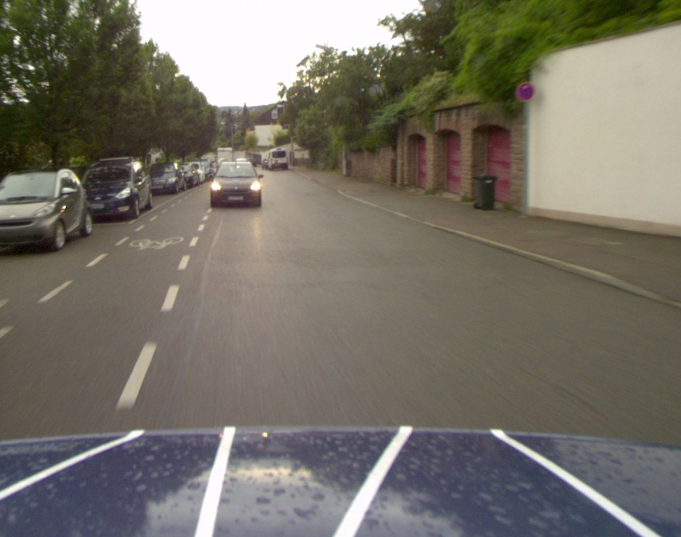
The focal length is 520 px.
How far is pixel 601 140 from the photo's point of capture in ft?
34.9

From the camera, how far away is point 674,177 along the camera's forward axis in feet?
30.4

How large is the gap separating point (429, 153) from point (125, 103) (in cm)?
1287

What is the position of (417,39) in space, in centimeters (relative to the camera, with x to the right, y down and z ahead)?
(389, -1183, 2680)

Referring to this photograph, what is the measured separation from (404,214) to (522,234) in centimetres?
449

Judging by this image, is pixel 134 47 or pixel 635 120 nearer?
pixel 635 120

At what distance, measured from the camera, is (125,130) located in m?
22.3

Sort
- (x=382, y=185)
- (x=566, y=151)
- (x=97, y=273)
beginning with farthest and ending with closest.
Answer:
(x=382, y=185), (x=566, y=151), (x=97, y=273)

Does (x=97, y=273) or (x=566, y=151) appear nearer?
(x=97, y=273)

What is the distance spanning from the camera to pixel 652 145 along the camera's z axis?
956cm

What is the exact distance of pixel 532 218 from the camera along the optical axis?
13.1 m

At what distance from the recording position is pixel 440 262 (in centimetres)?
889

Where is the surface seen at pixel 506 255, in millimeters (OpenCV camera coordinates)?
(2567, -285, 9353)

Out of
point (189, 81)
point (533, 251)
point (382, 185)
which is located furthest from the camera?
point (189, 81)

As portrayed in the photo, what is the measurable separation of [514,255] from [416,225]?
4276 millimetres

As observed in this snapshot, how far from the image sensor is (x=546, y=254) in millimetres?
9405

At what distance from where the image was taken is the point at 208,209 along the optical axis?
16611 millimetres

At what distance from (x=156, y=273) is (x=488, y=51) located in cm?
1006

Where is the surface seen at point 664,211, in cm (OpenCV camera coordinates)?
(500, -102, 958)

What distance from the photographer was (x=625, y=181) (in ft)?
33.6

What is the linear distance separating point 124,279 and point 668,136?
870 cm

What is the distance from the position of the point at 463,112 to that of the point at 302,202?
634cm

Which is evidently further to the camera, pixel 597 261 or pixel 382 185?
pixel 382 185
